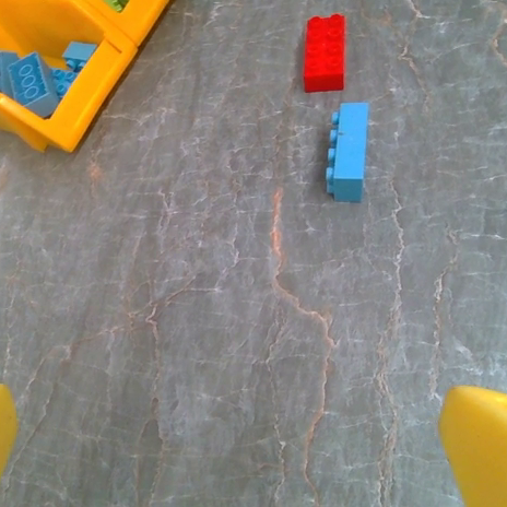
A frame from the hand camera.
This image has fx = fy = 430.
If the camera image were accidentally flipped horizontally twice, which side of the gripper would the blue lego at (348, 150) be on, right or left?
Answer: Right
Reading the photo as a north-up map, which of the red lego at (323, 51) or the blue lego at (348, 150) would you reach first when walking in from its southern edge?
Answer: The blue lego
